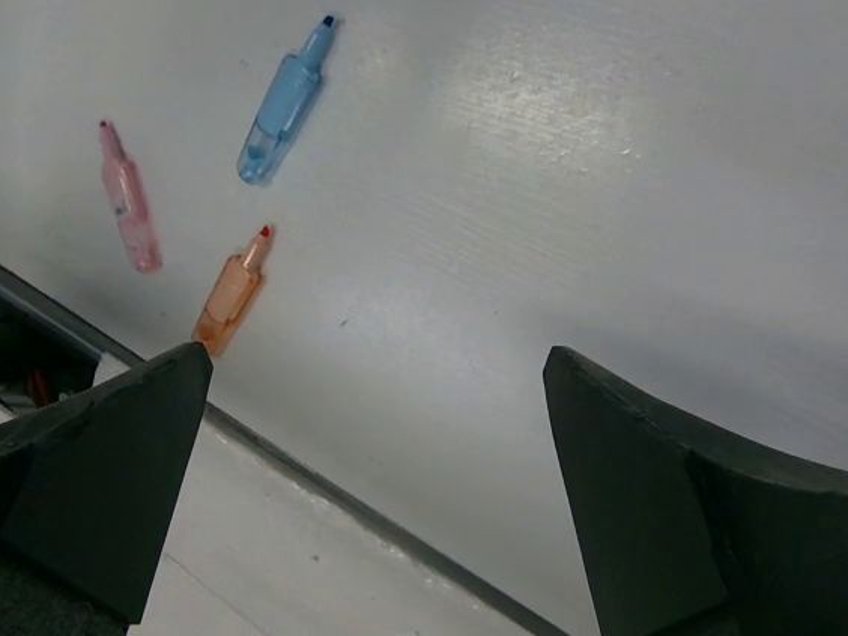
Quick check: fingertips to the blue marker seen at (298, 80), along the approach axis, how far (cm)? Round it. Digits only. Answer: 23
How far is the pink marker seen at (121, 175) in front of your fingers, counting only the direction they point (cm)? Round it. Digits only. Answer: 25
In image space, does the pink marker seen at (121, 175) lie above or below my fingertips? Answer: above
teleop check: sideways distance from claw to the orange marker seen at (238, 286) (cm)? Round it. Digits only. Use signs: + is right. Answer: -10
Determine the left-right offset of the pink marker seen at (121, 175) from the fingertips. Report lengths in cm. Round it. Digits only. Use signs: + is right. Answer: -20
